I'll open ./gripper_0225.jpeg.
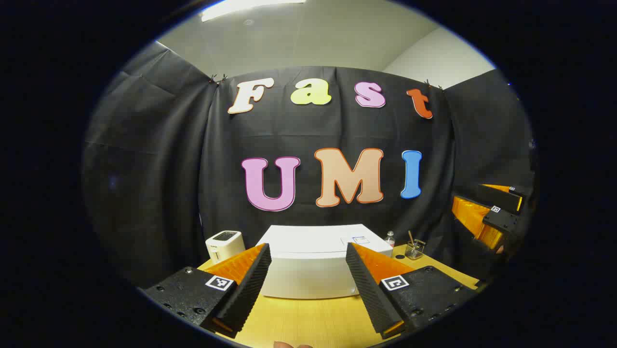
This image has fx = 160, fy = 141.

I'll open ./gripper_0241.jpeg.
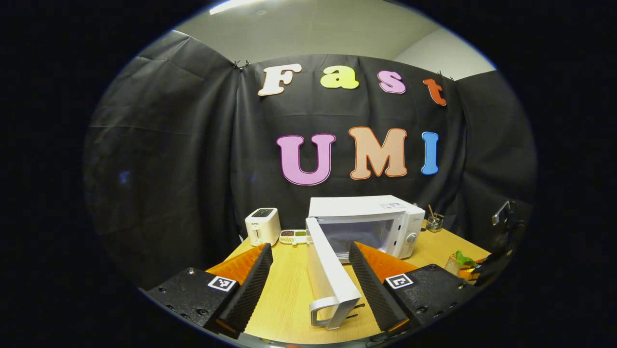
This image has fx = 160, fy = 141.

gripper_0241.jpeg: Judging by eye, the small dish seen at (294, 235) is 73 centimetres from the camera.
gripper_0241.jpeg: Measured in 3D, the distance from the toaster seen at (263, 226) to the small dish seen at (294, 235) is 21 centimetres.
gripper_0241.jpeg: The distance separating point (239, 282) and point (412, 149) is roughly 97 centimetres.
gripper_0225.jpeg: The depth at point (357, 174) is 72 centimetres.
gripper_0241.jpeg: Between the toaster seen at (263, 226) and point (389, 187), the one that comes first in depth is the toaster seen at (263, 226).
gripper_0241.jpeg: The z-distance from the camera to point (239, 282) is 7 centimetres.
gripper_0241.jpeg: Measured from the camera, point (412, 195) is 76 centimetres away.
